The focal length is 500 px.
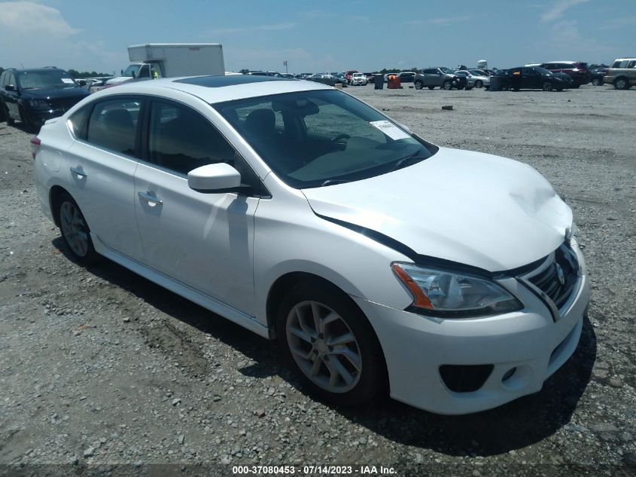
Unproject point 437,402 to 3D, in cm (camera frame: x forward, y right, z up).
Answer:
(239, 57, -79)

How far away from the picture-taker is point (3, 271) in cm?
490

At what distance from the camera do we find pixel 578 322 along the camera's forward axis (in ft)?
8.84

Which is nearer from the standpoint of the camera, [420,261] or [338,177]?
[420,261]

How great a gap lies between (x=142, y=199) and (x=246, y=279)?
1.16 m

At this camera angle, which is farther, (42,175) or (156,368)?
(42,175)

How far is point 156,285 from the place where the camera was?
4.46m

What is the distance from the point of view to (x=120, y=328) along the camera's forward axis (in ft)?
12.4

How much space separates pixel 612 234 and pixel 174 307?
433 cm

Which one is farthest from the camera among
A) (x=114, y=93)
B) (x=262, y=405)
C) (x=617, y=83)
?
(x=617, y=83)

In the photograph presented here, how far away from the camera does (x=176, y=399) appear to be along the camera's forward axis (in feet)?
9.68

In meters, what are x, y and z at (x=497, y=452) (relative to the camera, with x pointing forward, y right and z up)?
(2.43, 0.88, -1.04)

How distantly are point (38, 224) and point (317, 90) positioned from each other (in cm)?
434

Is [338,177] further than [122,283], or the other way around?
[122,283]

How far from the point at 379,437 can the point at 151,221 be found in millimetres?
2137

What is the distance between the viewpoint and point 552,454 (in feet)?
7.87

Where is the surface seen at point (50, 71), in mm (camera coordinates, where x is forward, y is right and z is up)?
(15242, -8198, 5112)

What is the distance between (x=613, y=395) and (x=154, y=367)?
2.77 meters

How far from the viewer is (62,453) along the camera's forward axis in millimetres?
2604

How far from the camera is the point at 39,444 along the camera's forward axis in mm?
2670

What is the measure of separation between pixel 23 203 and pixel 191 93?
5.05 meters

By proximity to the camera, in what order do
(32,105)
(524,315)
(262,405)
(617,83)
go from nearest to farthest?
(524,315) < (262,405) < (32,105) < (617,83)

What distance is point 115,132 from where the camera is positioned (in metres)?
4.07
